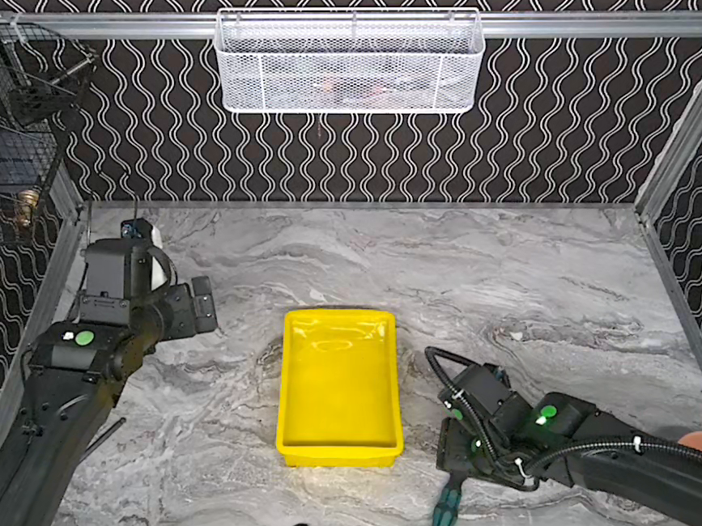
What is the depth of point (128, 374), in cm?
56.3
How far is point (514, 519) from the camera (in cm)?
85.0
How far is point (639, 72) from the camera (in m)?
1.042
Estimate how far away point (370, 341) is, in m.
1.030
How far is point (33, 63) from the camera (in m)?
1.015
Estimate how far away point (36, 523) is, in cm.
44.9
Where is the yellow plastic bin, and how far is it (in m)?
(340, 397), 0.971 m
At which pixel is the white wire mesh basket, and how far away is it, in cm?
(323, 50), 60.6 cm
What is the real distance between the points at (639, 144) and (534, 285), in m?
0.344
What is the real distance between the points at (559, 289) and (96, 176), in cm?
92.3
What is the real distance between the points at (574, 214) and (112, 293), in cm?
96.1
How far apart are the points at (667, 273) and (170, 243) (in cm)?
97.6
